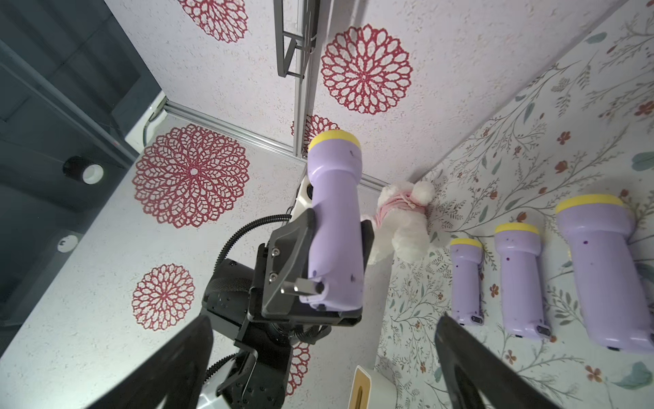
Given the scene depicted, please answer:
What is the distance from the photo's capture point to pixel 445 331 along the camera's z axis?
0.089 m

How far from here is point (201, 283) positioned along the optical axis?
69.8cm

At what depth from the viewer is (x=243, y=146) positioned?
0.869 metres

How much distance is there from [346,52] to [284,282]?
0.486 metres

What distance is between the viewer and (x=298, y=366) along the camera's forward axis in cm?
66.5

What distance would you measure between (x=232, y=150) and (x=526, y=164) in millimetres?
838

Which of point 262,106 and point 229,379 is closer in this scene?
point 229,379

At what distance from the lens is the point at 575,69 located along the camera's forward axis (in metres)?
0.315

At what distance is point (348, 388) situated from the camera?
0.663 meters

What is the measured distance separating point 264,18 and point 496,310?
2.080 ft

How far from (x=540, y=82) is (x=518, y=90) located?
7.8 centimetres

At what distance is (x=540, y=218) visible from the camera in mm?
299

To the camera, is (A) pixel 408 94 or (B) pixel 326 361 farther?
(B) pixel 326 361

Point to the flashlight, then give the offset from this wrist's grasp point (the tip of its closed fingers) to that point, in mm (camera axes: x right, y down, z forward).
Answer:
(334, 226), offset (6, -35, 52)

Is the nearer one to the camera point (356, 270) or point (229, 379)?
point (356, 270)

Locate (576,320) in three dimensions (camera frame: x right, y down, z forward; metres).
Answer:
(0.253, 0.112, 0.228)

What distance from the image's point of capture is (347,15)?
0.427 meters

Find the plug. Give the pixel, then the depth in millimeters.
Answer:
[302, 286], 131 millimeters

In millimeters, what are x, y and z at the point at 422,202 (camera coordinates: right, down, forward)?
(249, 4, 576)
